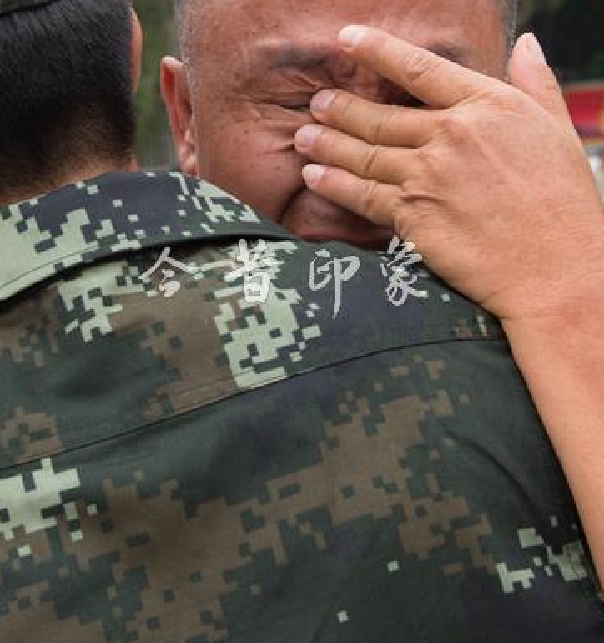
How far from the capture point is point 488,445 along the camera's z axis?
1219 mm

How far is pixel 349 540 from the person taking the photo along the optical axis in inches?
45.9

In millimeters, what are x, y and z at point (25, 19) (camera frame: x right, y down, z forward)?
(-238, -260, 1275)

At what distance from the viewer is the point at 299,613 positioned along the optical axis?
3.78ft

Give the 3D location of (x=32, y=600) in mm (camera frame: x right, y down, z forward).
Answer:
(-205, 211, 1135)

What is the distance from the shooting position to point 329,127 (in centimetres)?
150

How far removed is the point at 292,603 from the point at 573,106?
114ft

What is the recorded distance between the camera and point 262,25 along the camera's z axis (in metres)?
1.61

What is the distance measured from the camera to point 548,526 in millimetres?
1238

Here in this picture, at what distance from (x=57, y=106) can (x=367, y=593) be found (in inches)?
19.4

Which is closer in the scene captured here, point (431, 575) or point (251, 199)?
point (431, 575)

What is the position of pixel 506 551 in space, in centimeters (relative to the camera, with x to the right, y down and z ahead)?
(16, 19, 121)

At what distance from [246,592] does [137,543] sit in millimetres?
91

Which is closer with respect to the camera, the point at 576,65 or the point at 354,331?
the point at 354,331

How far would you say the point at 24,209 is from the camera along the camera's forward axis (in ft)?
4.10

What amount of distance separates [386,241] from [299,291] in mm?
289

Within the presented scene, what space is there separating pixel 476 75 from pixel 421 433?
0.38m

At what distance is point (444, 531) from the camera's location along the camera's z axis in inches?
46.8

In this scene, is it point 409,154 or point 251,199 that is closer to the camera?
point 409,154

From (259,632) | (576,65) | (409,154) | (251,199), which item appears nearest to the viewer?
(259,632)

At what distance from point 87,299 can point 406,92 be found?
443mm

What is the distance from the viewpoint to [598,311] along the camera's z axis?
1.26 metres

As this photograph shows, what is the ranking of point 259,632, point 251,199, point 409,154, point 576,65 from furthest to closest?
point 576,65 > point 251,199 > point 409,154 > point 259,632
